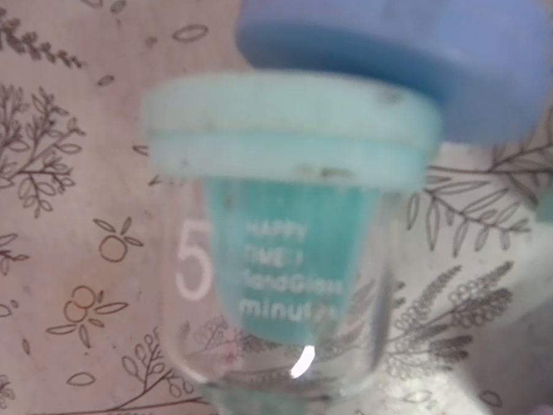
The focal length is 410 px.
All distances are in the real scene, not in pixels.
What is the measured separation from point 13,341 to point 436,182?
0.098 meters

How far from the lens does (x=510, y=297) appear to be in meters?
0.088

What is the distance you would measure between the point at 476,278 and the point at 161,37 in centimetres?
7.9

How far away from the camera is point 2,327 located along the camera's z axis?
0.287 ft

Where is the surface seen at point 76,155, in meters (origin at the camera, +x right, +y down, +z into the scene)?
(-0.042, -0.010, 0.085)

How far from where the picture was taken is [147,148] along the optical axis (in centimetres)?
8.5

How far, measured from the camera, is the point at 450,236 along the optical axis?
8.7 cm

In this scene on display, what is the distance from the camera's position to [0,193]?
0.086 meters

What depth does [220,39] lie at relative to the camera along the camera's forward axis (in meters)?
0.084

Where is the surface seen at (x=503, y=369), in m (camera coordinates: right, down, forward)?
(0.049, 0.033, 0.089)

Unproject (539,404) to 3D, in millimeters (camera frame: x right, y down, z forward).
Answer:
(58, 41, 89)

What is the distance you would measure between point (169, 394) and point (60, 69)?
0.069m

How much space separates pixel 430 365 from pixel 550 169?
44 mm

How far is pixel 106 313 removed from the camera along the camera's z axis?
0.287ft

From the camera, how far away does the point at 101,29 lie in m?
0.084

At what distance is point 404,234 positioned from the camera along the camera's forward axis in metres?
0.087

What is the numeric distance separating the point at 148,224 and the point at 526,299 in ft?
0.266
